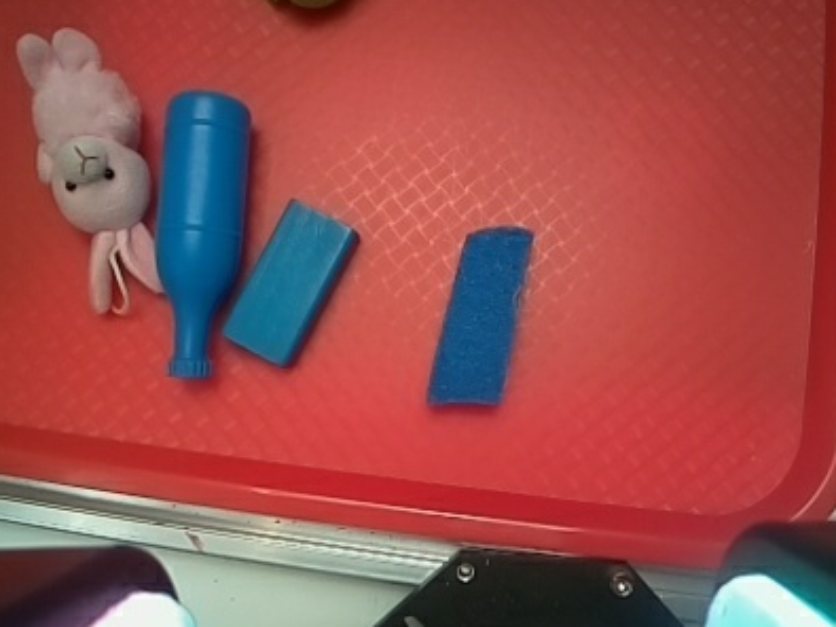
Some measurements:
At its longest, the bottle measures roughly 4 inches.
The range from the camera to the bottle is 11 inches.
